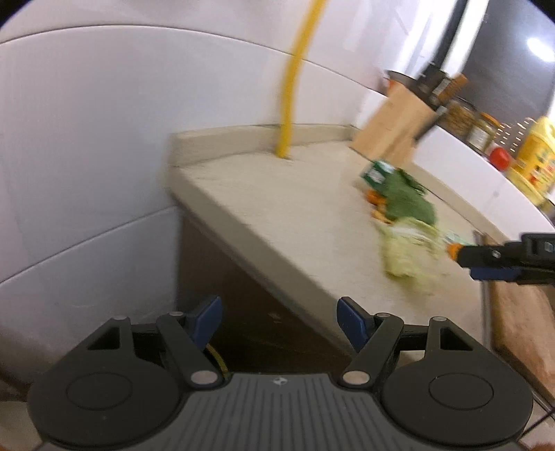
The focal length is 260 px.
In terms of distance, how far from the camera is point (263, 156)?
1.290 feet

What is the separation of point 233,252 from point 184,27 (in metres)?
0.265

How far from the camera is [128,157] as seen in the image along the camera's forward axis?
0.802 feet

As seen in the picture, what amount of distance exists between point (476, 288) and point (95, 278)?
57.9cm

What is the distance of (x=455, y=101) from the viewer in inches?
20.27

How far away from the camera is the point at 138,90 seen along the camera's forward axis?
0.661 ft

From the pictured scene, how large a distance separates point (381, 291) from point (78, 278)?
375 mm

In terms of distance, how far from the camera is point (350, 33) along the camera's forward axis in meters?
0.385

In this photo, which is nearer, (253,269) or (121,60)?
(121,60)

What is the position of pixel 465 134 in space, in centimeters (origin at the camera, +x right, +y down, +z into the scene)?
(51.6, -28.8, 53.4)

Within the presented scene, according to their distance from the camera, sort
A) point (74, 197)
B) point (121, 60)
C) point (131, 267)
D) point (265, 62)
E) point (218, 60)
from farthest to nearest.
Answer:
point (131, 267), point (265, 62), point (218, 60), point (74, 197), point (121, 60)

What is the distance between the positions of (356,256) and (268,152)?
0.236m

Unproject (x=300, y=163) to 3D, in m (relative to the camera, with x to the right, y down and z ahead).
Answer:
(0.036, -0.127, 0.425)

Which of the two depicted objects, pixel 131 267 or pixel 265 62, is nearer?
pixel 265 62

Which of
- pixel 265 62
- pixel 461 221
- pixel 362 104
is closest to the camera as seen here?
pixel 265 62

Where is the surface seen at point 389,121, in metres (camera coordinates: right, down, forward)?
(0.260, -0.277, 0.525)

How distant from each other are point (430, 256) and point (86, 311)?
53.2 centimetres

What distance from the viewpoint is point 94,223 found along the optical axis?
252mm

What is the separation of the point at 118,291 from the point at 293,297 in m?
0.291

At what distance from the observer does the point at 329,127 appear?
56.0 cm

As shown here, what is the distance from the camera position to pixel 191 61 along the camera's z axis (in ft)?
0.740

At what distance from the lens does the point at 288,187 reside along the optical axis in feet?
1.123

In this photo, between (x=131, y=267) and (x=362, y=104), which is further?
(x=362, y=104)
